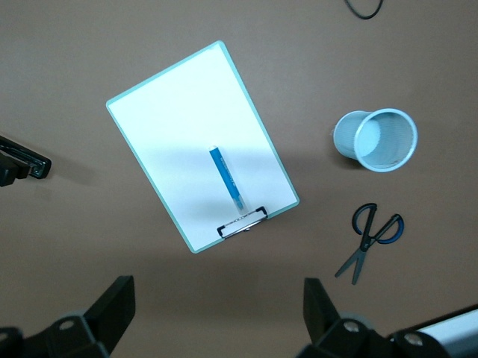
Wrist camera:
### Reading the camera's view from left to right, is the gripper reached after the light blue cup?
No

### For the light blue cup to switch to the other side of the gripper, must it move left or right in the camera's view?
Left

